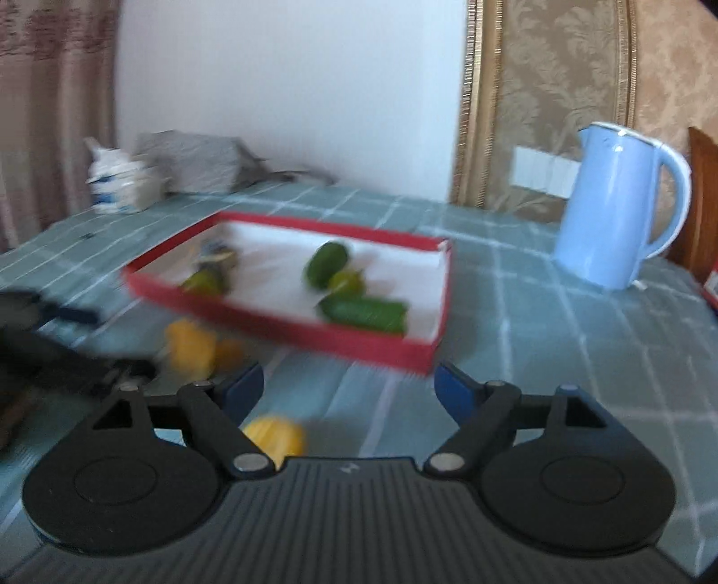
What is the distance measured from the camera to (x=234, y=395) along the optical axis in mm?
98

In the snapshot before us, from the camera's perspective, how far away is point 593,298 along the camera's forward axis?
1.163 ft

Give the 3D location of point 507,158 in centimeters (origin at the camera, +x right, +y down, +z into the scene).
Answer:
(34.3, -27.1, 63.0)

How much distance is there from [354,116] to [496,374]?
728 mm

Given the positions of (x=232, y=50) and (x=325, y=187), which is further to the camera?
(x=232, y=50)

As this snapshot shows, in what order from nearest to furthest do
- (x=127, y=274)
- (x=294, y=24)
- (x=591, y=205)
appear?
(x=127, y=274) → (x=591, y=205) → (x=294, y=24)

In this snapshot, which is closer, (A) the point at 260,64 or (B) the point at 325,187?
(B) the point at 325,187

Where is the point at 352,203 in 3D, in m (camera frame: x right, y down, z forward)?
(0.006, -0.148, 0.600)

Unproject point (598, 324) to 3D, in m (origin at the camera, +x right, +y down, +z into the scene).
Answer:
(0.288, 0.046, 0.304)

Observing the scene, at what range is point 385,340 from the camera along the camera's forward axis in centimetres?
22.7

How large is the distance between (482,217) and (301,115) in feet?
1.762

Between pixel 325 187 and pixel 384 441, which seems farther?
pixel 325 187

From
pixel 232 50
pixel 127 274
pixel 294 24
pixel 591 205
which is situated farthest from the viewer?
pixel 232 50

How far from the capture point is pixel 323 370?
24.3cm

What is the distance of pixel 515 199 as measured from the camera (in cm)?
66.4

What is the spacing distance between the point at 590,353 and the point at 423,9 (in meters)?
0.798

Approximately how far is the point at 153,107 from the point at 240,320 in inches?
43.12

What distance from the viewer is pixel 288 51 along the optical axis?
72.6cm

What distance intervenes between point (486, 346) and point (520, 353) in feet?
0.111

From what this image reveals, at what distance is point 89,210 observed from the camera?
1.857ft

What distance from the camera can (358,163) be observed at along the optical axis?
82.3cm

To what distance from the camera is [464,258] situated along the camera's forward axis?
0.431 meters

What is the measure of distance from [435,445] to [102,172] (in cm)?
72.6
